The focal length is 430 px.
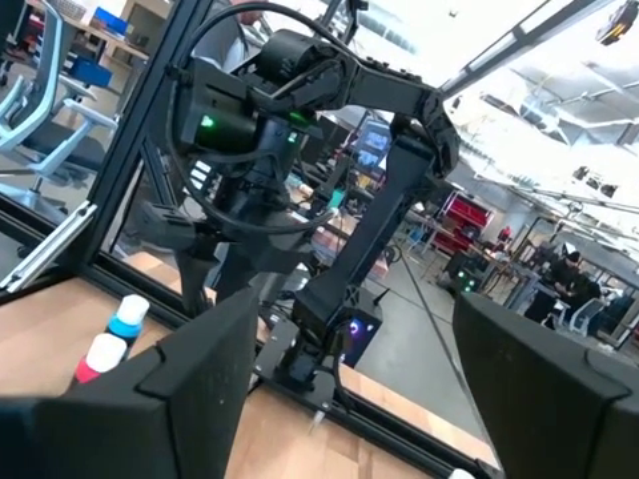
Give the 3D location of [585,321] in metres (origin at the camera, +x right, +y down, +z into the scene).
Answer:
(2.962, 0.912, 4.792)

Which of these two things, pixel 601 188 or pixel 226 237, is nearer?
pixel 226 237

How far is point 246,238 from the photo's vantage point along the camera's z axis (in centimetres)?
39.1

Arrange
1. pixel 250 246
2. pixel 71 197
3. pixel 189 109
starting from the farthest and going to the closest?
pixel 71 197 > pixel 250 246 > pixel 189 109

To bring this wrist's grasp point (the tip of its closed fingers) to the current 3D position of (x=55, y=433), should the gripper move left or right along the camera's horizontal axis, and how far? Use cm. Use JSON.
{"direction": "left", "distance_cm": 3.3}

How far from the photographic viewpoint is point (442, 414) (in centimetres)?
280.9

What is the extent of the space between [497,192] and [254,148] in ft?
17.22

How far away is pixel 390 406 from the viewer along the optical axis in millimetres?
738

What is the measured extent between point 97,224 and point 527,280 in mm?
5314

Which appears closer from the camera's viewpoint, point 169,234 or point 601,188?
point 169,234

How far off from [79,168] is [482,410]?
2391 millimetres

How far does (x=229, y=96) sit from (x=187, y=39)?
0.28 m

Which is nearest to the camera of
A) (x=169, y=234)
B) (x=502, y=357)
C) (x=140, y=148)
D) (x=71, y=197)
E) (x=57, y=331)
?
(x=502, y=357)

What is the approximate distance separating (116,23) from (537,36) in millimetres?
4085

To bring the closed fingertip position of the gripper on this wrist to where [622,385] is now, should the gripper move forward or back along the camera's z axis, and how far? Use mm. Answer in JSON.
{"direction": "back", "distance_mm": 47}

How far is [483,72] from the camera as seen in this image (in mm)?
3492

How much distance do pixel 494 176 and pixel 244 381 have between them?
546.3 centimetres

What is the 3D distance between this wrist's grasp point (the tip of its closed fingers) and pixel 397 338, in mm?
3756

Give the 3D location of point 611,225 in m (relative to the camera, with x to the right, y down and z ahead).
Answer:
(3.237, -0.155, 4.749)

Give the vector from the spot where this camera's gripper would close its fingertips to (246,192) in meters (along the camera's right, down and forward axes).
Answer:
(-0.075, -0.060, 0.277)

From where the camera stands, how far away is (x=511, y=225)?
203.59 inches

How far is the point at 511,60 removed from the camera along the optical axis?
124.24 inches

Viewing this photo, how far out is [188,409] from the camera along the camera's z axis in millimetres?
64

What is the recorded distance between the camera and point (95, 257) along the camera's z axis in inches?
24.96

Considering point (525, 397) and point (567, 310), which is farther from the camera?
point (567, 310)

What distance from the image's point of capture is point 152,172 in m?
0.59

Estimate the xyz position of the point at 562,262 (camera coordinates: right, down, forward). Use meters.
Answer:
(2.793, 0.267, 4.944)
